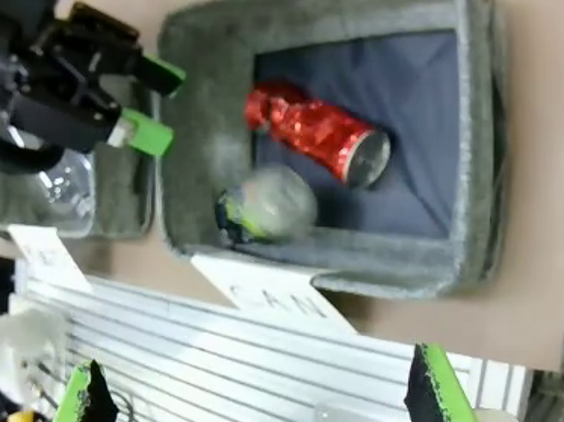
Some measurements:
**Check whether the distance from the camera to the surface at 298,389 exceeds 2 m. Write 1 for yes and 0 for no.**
0

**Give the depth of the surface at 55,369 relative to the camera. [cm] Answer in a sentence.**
The surface at 55,369 appears at a camera distance of 99.6 cm.

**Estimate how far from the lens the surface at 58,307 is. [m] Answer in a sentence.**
The surface at 58,307 is at a depth of 1.014 m.

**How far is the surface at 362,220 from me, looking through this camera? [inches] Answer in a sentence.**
Along the camera's viewing axis, the surface at 362,220 is 18.1 in out.

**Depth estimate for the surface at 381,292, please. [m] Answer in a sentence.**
The surface at 381,292 appears at a camera distance of 0.355 m.

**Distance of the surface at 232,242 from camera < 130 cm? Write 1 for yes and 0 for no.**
1

